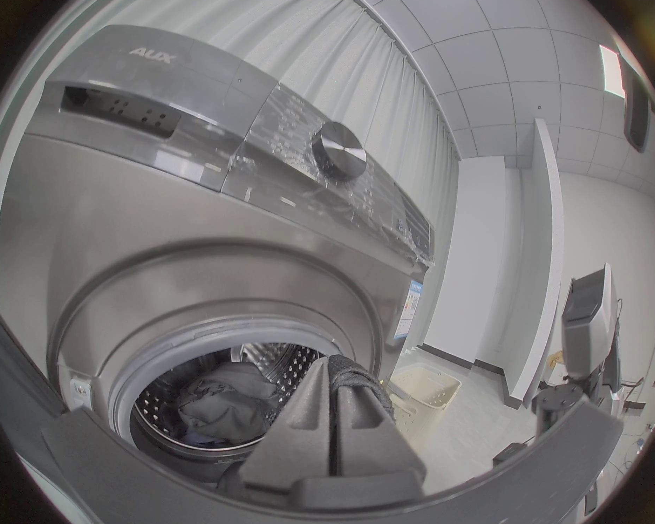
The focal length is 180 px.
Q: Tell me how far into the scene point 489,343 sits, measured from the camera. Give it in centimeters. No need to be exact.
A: Around 168 cm
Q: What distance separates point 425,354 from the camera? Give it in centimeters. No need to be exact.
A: Around 206 cm
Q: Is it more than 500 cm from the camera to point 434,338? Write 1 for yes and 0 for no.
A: 0
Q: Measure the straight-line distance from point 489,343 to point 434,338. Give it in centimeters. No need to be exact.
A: Around 74 cm
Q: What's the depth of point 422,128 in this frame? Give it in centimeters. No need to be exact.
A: Around 137 cm
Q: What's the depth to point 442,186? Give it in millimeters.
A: Around 1801 mm
